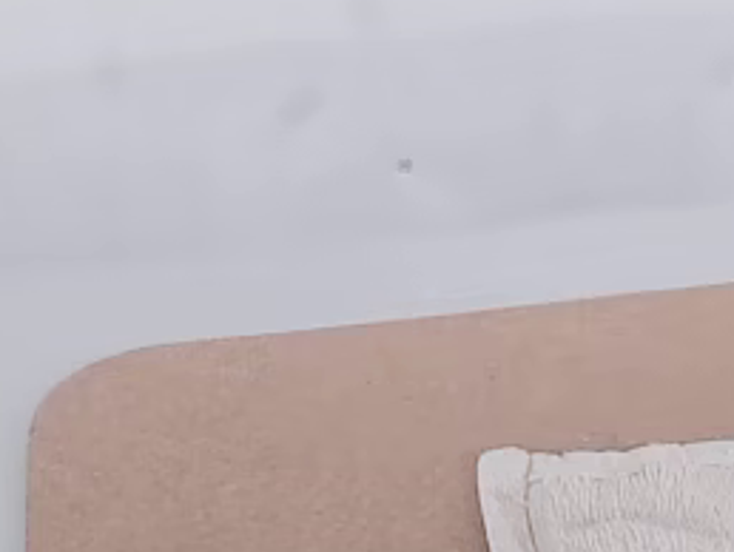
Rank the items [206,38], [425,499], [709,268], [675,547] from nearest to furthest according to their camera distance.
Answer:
1. [675,547]
2. [425,499]
3. [709,268]
4. [206,38]

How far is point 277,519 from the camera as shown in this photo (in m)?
0.41

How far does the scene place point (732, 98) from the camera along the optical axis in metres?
0.81

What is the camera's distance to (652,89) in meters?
0.80

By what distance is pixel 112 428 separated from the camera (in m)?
0.44

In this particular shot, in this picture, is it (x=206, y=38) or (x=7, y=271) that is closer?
(x=206, y=38)

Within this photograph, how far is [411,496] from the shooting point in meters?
0.41

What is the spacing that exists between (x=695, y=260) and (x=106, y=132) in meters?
0.37

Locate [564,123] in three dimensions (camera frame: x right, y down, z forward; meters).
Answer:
(0.102, -0.079, 0.808)

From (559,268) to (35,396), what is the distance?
0.17 meters

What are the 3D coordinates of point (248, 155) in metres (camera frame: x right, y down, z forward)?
(-0.060, -0.061, 0.794)

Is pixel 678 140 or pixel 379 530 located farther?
pixel 678 140

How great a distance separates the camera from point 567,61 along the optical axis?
785 mm

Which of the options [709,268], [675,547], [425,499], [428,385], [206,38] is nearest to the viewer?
[675,547]

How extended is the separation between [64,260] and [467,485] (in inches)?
17.62

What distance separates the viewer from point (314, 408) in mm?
442

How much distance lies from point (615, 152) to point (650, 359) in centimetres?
38.3

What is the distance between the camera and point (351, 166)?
2.643 ft

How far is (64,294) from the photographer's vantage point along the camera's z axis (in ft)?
1.62

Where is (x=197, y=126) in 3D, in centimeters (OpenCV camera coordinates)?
(-8.5, -7.4, 78.0)

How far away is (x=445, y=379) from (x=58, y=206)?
39.7 cm

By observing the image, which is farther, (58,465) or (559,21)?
(559,21)

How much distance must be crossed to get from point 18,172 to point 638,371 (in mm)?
426
